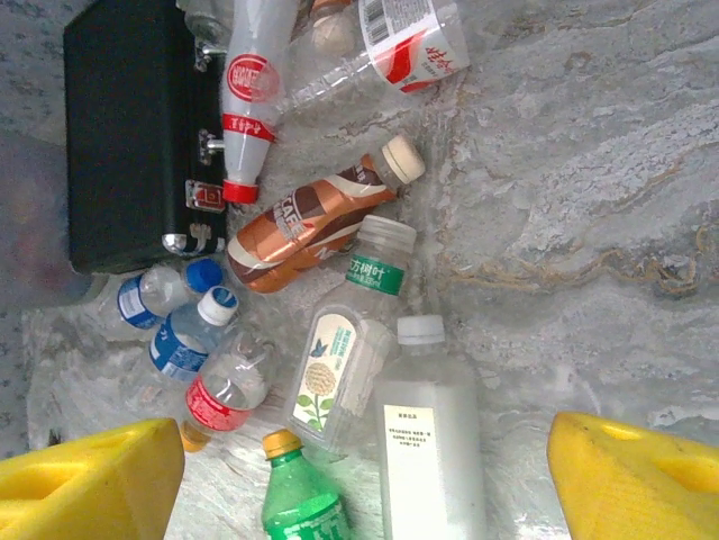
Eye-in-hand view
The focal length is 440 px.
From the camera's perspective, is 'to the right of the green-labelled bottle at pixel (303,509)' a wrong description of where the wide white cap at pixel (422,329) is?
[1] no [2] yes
1
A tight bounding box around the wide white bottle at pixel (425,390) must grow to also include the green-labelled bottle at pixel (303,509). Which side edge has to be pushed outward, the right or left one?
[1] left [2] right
1
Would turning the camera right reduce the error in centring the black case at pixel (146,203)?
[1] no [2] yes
1
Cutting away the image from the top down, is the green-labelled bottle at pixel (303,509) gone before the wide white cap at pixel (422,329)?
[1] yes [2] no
2
